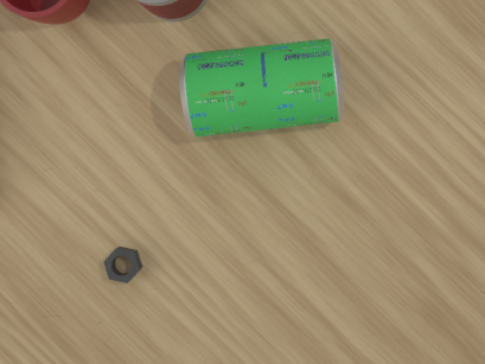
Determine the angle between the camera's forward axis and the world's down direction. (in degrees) approx. 6 deg
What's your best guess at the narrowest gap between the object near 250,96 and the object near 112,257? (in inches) approx. 4.2in
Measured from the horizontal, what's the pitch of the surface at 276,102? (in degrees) approx. 27 deg
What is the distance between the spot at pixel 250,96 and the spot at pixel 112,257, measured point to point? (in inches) approx. 7.1in
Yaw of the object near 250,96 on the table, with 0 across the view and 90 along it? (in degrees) approx. 6 deg
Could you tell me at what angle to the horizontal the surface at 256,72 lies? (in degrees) approx. 16 deg
